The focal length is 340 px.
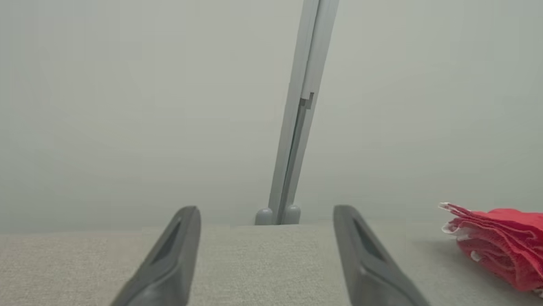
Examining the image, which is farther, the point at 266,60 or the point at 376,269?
the point at 266,60

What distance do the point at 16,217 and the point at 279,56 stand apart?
55.8 centimetres

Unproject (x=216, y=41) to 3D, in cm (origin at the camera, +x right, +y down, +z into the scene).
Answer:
(-9.6, -19.4, 61.8)

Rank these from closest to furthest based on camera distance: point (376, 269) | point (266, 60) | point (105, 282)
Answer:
1. point (376, 269)
2. point (105, 282)
3. point (266, 60)

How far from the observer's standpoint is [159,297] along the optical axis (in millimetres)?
70

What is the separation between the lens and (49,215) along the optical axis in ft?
1.97

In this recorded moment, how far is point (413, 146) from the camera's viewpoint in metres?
0.83

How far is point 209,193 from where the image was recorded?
0.69 meters

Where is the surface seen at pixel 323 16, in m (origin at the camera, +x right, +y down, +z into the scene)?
(0.099, -0.259, 0.680)

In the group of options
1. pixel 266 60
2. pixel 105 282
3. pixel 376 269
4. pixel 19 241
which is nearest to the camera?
pixel 376 269

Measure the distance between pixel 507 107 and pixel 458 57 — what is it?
0.723 feet

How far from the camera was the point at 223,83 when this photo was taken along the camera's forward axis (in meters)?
0.64

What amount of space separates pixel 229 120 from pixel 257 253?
13.64 inches

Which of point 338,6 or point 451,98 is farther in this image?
point 451,98

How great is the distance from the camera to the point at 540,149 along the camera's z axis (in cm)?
94.1

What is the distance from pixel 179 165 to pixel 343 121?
362mm

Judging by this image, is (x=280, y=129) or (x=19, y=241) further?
(x=280, y=129)

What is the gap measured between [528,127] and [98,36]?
1.03m

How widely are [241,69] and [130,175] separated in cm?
28.4

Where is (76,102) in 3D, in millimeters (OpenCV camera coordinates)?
(-323, -83, 569)

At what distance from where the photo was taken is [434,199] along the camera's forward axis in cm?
89.8

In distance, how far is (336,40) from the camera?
0.70 metres

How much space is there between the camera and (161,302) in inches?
2.77
